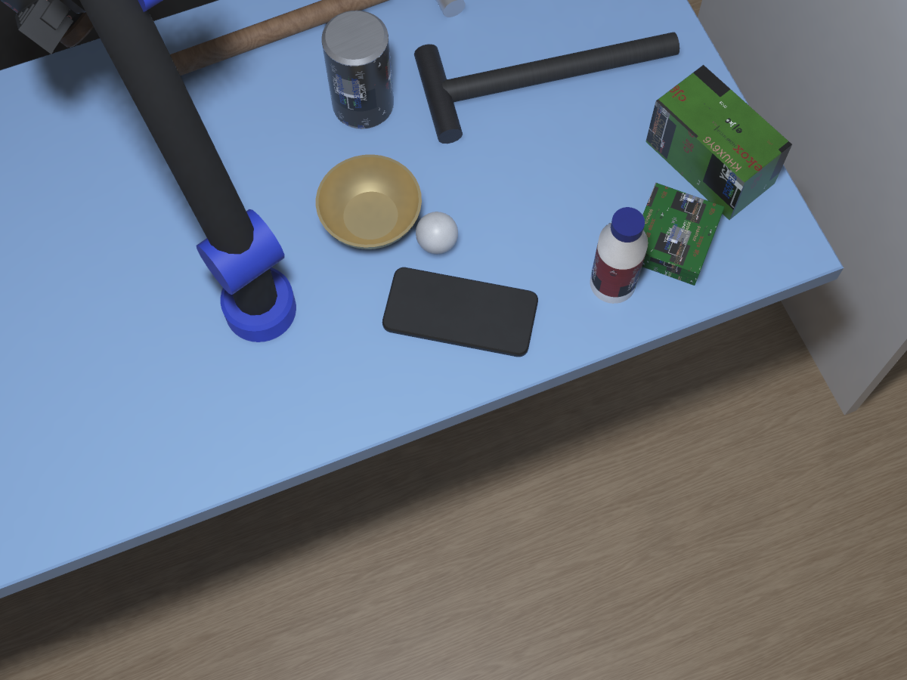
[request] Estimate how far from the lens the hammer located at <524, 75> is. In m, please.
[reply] That's 1.35m.
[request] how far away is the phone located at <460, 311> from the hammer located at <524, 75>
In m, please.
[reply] I'd say 0.28m.
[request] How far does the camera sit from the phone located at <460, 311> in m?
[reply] 1.26m from the camera.
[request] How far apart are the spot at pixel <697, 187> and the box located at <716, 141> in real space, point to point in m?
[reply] Just about 0.07m.
